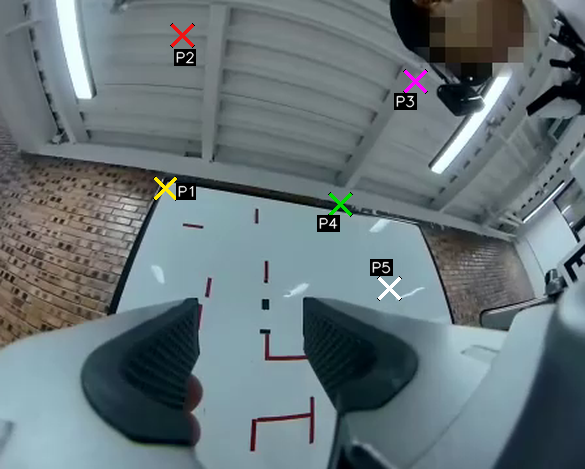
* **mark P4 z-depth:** 198.3cm
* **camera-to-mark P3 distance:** 122.8cm
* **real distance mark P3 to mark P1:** 191.8cm
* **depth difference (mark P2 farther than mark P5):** 15.3cm
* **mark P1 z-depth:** 56.7cm
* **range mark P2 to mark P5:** 197.3cm
